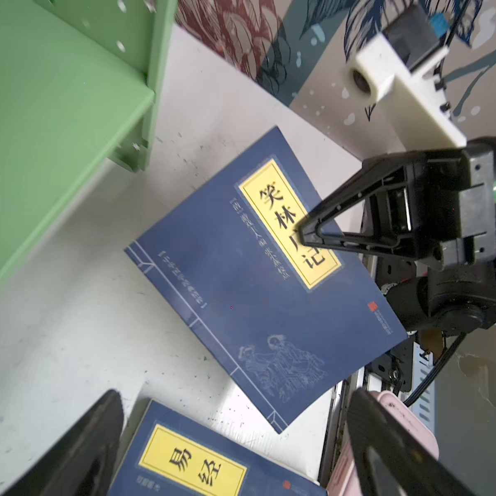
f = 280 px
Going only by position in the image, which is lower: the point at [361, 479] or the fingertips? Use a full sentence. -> In the image, the point at [361, 479] appears lower than the fingertips.
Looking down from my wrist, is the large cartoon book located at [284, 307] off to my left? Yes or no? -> No.
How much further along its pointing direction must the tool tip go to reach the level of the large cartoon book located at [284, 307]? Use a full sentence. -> Looking down the gripper's axis, the fingertips are behind the large cartoon book located at [284, 307] by 106 millimetres.
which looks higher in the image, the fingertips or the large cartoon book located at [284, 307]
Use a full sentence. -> In the image, the large cartoon book located at [284, 307] appears higher than the fingertips.
